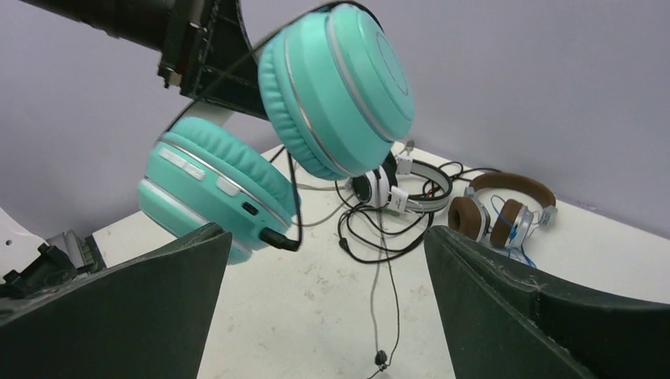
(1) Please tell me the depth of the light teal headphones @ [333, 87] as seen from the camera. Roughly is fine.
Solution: roughly 14 centimetres
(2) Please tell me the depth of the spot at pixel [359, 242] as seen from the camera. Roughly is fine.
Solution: roughly 62 centimetres
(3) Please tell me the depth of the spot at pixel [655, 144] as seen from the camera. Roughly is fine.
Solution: roughly 51 centimetres
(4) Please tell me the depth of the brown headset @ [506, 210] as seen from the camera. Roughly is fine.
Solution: roughly 54 centimetres
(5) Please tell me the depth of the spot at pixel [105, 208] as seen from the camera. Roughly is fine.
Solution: roughly 76 centimetres
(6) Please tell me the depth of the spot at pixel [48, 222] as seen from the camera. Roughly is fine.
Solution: roughly 70 centimetres
